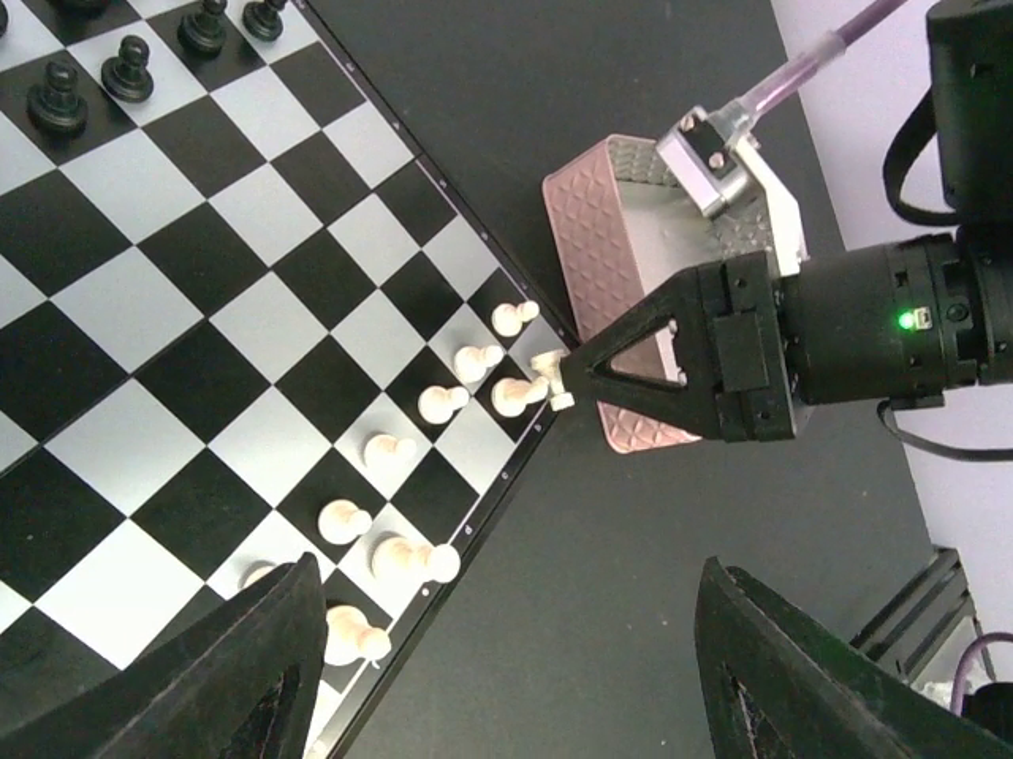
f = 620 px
distance from the board at (244, 272) to the white pawn at (342, 521): 98 mm.
the white pawn at (342, 521) width across: 16 mm.
camera depth of the board: 228 mm.
lens-to-white pawn at (342, 521) distance: 222 mm.
